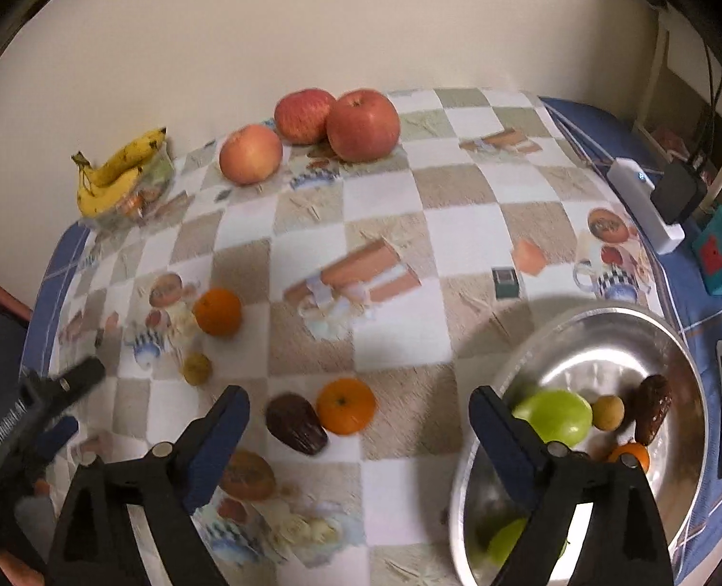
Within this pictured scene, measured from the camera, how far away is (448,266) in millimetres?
212

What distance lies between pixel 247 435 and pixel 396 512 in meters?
0.118

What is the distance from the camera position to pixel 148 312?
0.253 m

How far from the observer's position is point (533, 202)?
0.720ft

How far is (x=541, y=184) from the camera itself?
227 millimetres

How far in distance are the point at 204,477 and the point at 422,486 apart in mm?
140

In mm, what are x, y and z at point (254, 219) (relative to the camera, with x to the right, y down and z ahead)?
(-104, -73, 270)

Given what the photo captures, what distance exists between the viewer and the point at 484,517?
12.8 cm

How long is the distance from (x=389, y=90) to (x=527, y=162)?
226mm

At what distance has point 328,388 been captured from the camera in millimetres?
168

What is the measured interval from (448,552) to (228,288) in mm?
270

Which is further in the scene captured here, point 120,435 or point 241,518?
point 120,435

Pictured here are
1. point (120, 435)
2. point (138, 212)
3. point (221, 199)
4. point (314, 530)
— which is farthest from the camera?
point (138, 212)

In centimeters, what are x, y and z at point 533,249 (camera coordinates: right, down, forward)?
(13.8, -3.6, 20.5)

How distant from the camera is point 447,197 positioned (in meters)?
0.237

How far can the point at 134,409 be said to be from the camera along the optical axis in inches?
8.15

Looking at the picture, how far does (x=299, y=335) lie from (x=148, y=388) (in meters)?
0.168

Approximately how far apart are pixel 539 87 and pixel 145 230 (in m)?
0.623

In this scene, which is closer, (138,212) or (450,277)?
(450,277)

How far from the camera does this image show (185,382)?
0.694 feet

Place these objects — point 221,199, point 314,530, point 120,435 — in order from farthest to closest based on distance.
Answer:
point 221,199 > point 120,435 > point 314,530

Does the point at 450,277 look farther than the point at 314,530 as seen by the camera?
Yes

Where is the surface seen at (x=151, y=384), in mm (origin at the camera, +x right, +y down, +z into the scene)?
(-199, 84, 216)
